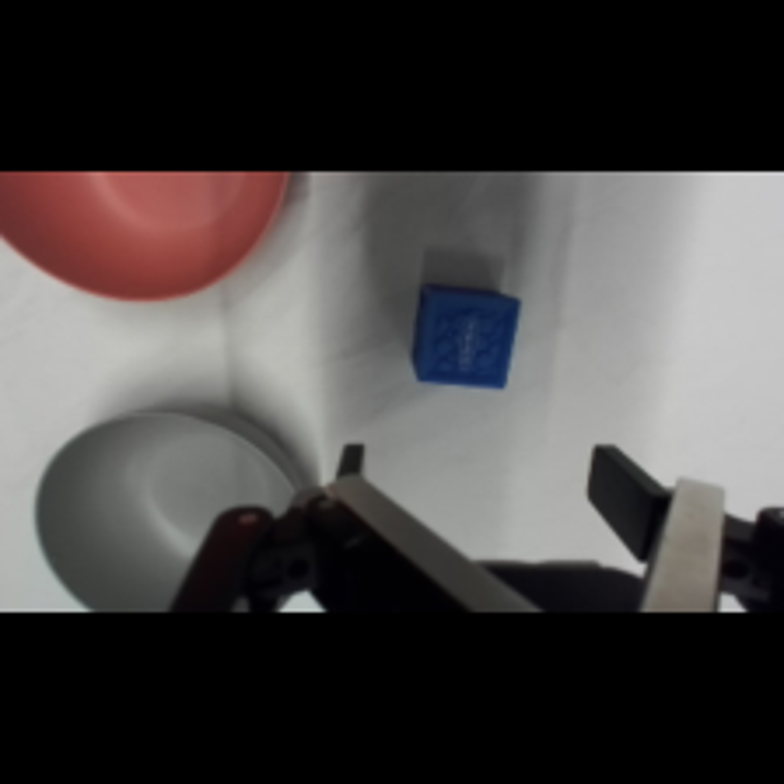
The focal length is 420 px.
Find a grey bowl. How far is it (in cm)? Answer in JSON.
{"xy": [148, 526], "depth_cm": 32.3}
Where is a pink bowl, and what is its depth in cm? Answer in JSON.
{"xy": [141, 229], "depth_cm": 26.9}
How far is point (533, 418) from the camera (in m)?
0.313
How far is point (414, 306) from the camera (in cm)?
28.8
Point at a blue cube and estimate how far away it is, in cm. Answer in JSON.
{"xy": [467, 334], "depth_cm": 25.0}
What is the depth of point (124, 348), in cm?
29.2
